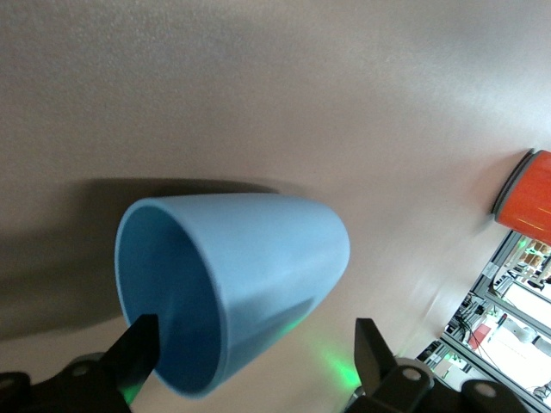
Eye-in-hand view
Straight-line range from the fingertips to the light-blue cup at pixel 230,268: 6.4 cm.
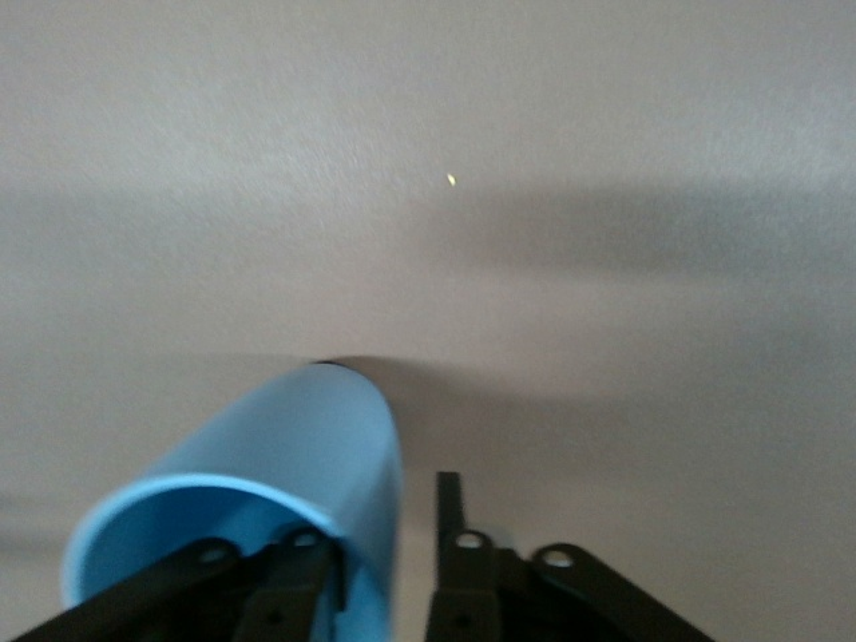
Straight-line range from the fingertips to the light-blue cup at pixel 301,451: 5.1 cm.
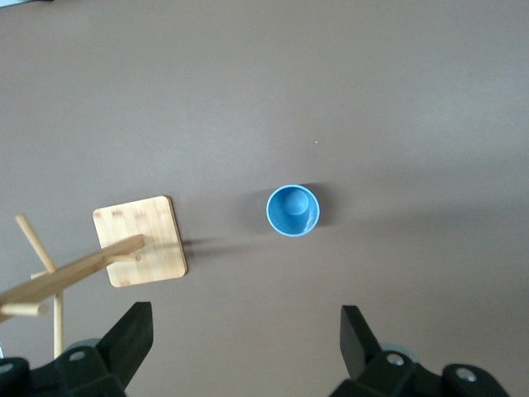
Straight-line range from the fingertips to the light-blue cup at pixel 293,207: 42.6 cm.
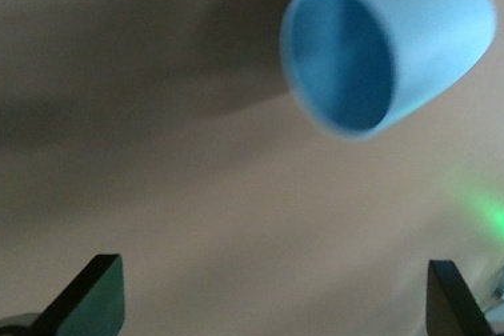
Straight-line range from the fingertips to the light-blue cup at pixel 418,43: 12.8 cm.
